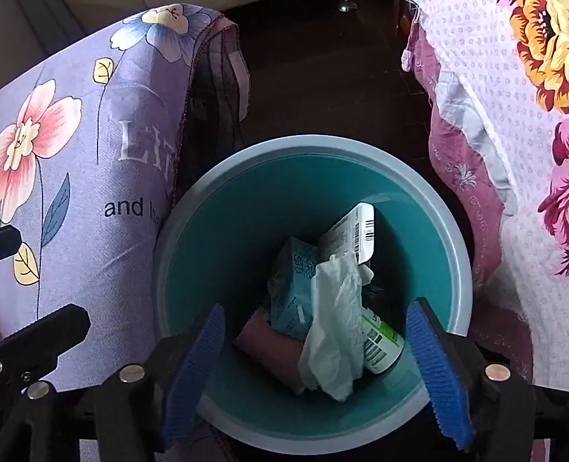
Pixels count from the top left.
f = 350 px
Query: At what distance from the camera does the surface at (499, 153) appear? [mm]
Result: 304 millimeters
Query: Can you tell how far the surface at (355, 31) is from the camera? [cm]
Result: 90.4 centimeters
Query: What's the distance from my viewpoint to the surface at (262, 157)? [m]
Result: 0.271 meters
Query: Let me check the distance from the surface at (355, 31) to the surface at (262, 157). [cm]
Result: 86.7 centimeters
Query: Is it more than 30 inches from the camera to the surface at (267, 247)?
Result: no
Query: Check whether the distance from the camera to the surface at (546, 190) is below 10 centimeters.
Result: no
